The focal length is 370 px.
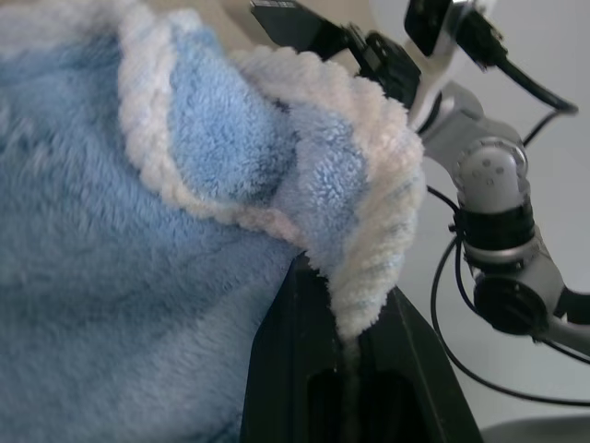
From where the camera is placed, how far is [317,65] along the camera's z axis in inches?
3.42

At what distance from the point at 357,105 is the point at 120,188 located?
0.051 metres

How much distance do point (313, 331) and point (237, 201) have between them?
0.112 feet

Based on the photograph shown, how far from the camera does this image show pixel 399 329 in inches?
2.52

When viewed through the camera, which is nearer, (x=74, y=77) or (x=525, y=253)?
(x=74, y=77)

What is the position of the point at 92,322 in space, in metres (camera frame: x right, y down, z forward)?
(-0.044, 0.022, 0.077)

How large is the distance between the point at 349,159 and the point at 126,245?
0.049m

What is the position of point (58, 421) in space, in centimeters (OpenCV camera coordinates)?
(-5.0, 4.2, 7.6)

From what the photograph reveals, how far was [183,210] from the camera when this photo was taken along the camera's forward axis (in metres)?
0.080

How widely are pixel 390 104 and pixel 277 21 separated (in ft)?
0.645

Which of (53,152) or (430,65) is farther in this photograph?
(430,65)

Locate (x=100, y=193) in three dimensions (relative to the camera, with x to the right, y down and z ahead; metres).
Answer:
(-0.038, -0.006, 0.070)

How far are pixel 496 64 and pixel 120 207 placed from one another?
0.214 metres

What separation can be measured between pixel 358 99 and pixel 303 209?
0.027 metres

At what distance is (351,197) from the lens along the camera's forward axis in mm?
72

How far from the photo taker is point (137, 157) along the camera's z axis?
0.071 meters

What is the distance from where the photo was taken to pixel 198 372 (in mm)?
83

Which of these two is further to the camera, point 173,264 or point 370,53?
point 370,53

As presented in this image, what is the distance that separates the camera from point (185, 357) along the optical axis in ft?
0.273

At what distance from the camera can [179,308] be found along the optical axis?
8.3 cm

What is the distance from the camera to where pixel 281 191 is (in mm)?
82
